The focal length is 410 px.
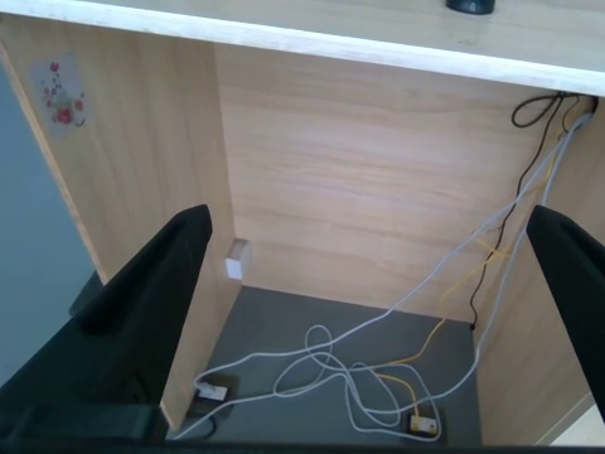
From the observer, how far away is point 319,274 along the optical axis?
123.2 cm

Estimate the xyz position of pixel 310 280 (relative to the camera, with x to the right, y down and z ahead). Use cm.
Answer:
(2.7, 16.0, 125.7)

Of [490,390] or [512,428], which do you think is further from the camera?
[490,390]

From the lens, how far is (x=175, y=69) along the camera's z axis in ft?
2.381

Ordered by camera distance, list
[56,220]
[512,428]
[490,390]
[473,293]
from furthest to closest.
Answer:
[56,220]
[473,293]
[490,390]
[512,428]

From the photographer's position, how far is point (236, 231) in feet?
3.848

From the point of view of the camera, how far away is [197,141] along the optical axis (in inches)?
33.61

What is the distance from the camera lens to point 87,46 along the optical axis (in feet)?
1.693

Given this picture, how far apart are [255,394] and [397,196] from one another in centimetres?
62.6

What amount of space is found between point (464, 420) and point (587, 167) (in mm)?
693

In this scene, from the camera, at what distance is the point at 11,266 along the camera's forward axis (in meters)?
1.431

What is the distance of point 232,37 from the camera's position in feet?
1.105

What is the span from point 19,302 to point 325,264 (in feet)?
3.075

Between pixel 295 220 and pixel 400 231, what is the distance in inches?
10.67

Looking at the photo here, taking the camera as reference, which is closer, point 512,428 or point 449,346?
point 512,428

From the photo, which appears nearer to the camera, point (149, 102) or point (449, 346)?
point (149, 102)

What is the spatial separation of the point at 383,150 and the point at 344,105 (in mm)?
134

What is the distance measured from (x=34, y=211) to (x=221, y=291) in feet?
2.701

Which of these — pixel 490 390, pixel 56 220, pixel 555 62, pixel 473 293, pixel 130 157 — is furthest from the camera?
pixel 56 220

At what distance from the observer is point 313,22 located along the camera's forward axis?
0.343m

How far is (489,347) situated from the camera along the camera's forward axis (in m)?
1.048

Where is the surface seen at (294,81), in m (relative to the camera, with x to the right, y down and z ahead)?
(-0.015, -0.292, 0.864)

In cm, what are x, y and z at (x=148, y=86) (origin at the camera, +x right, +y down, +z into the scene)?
(-22.6, -20.7, 65.5)
